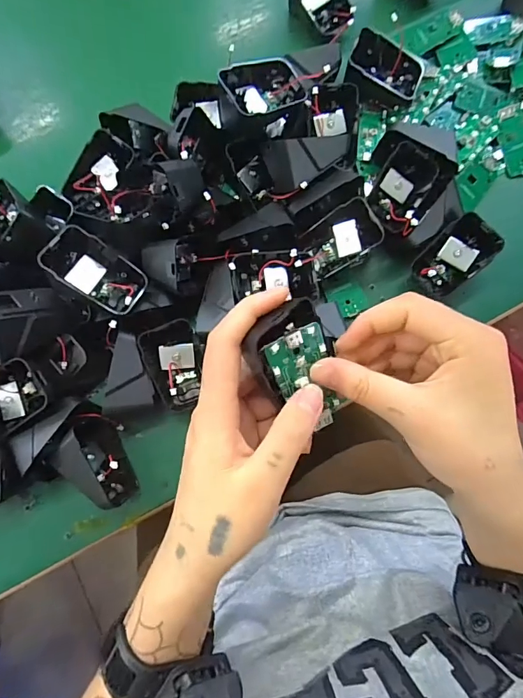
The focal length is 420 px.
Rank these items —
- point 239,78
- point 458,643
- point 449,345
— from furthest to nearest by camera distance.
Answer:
point 239,78
point 458,643
point 449,345

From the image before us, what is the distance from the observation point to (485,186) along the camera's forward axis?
15.37 inches

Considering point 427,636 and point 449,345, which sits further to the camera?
point 427,636

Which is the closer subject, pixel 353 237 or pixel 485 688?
pixel 485 688

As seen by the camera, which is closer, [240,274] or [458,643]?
[458,643]

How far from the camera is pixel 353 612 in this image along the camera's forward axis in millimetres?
332

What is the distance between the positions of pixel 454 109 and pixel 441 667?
17.71 inches

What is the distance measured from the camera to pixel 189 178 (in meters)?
0.323

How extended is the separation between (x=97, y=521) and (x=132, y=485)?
0.128ft

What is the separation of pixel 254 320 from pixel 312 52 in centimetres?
30.3

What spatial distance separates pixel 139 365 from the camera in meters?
0.329

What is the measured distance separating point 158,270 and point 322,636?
0.297 meters

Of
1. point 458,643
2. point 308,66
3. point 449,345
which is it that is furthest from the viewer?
point 308,66

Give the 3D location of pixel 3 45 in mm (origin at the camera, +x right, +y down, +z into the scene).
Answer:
(-359, -422, 587)

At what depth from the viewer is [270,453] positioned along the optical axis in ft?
0.674

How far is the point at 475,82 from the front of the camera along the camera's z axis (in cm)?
40.4

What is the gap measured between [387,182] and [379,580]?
33.5cm

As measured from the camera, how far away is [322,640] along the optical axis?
1.004 feet

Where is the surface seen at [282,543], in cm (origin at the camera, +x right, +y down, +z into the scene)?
(2.0, 18.0, 38.9)

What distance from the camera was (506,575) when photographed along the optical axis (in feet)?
0.846

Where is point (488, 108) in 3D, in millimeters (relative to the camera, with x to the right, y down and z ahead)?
(217, -231, 404)

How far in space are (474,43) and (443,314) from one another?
1.198 ft

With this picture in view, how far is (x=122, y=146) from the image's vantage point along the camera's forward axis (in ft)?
1.175
